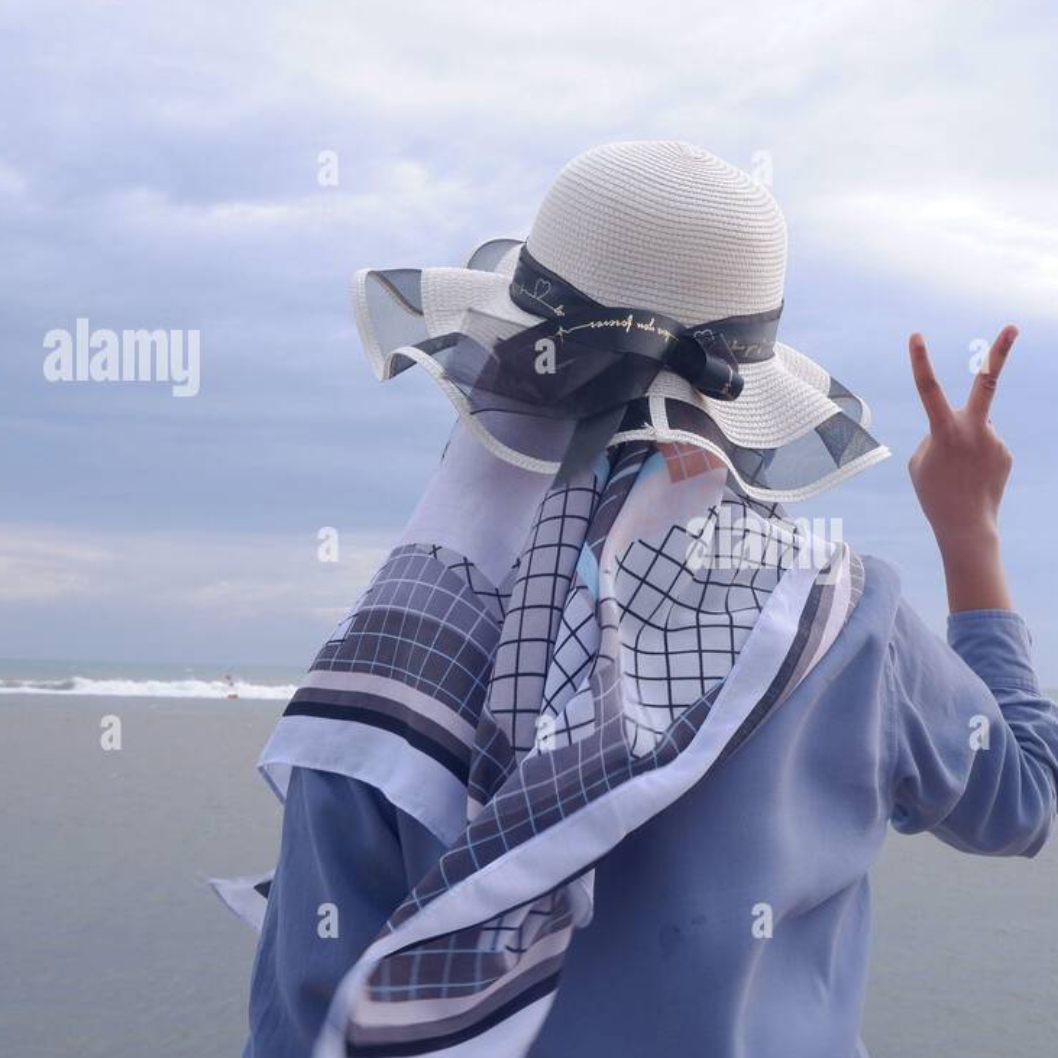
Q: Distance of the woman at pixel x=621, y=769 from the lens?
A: 1.273 m
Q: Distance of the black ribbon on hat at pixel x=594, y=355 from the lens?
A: 1.406 m
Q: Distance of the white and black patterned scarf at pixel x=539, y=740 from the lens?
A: 1.295 m
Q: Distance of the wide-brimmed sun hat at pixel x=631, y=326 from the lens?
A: 1.414 m
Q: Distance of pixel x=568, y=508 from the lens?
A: 1.380 m
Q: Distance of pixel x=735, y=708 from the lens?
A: 1.316 m
